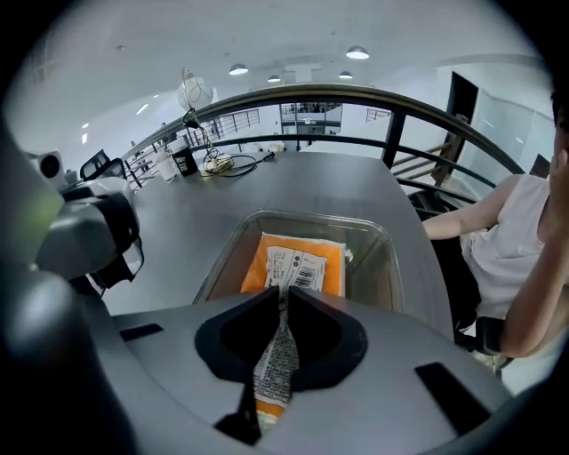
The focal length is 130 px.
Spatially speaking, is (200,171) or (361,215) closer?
(361,215)

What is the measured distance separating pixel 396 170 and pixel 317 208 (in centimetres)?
243.5

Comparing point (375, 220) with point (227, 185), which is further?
point (227, 185)

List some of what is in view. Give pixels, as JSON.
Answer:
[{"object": "curved dark metal railing", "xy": [356, 93]}, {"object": "pack", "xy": [295, 261]}, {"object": "holder", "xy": [393, 267]}]

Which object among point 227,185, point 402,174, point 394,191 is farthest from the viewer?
point 402,174

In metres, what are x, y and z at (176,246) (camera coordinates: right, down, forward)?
(-0.224, 0.048, 0.230)

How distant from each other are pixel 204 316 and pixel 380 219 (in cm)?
29.8

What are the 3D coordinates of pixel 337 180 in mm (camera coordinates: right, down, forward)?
(140, -115, 342)

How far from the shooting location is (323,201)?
287 millimetres

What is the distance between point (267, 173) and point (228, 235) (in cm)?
24.6

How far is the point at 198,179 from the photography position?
44.4cm

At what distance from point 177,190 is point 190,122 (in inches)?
9.52

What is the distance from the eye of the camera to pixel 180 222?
28.1cm

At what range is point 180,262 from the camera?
204 millimetres

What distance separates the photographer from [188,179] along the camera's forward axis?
46.5 centimetres

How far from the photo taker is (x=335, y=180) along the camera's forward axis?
0.343m

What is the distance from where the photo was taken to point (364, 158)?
451 mm

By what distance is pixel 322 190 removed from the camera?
0.316 metres
